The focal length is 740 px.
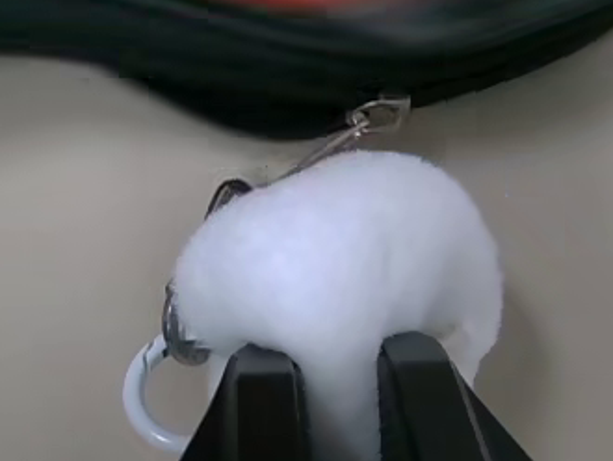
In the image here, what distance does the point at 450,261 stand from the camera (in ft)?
0.305

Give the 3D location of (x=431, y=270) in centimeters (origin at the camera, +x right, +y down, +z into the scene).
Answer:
(1.5, 0.5, 9.0)

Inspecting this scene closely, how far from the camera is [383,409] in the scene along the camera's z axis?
7.4 centimetres

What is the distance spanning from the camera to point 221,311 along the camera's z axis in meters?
0.086

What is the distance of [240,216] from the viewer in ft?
0.293

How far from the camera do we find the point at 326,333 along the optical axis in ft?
0.261

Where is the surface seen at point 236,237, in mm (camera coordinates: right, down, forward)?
(-8, 1, 87)

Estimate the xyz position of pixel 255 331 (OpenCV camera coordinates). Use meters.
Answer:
(-0.006, 0.011, 0.082)

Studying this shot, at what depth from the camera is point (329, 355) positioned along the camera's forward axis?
0.079 metres

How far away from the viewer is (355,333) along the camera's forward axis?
80 mm

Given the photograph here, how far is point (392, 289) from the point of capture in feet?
0.277

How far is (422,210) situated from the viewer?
0.302 feet
